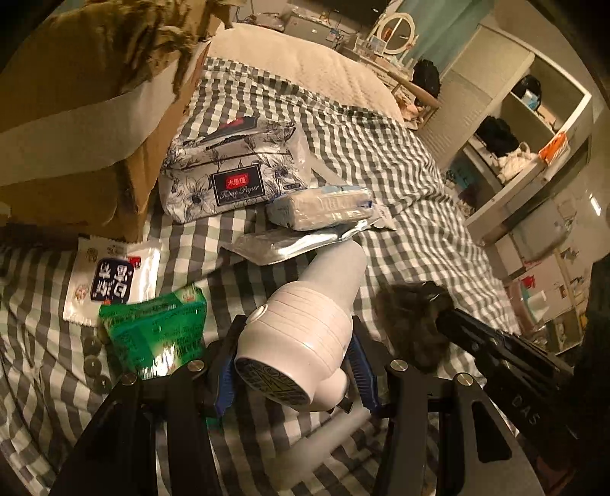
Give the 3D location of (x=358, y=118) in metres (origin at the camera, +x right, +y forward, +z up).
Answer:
(0.104, 0.328, 0.237)

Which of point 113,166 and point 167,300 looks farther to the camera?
point 167,300

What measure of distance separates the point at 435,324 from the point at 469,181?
2445 mm

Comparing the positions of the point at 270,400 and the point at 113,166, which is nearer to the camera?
the point at 113,166

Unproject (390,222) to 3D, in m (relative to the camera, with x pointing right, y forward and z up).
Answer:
(0.103, 0.240, 0.042)

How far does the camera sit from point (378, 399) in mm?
63

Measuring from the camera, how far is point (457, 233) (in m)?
0.296

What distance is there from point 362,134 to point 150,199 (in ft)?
1.050

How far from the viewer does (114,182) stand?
0.242 ft

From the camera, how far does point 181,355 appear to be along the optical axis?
0.101 metres

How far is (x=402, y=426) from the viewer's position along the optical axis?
4.7cm

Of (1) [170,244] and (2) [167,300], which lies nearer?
(2) [167,300]

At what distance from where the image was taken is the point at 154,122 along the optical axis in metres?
0.078

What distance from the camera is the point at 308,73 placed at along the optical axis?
325 millimetres

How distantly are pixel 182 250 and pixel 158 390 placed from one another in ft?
0.323

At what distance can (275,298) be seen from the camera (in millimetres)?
92

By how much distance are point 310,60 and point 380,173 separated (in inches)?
11.95
